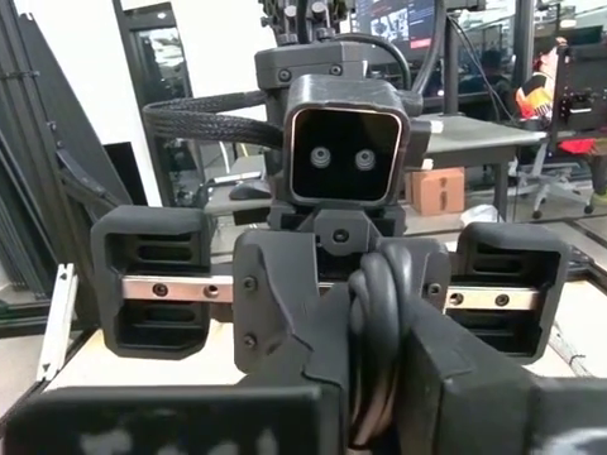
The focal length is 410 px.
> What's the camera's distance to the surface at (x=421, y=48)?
0.906m, roughly.
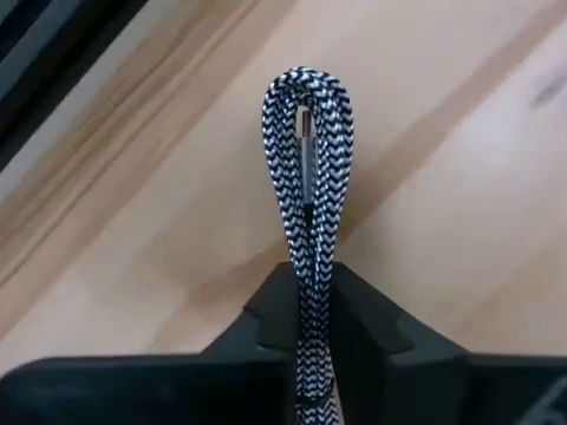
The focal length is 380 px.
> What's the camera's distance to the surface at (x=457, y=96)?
0.117m, roughly.
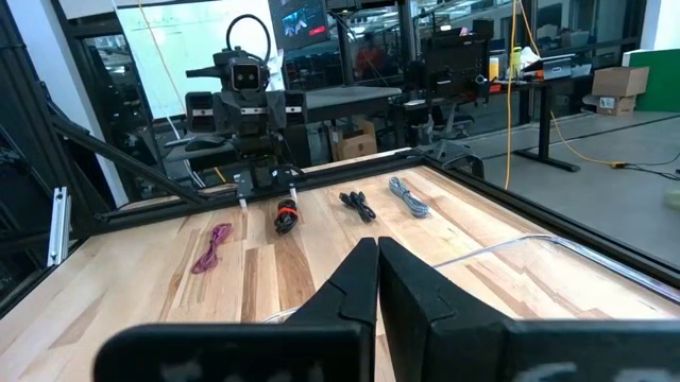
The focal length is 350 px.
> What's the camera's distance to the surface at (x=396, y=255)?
0.089m, roughly.
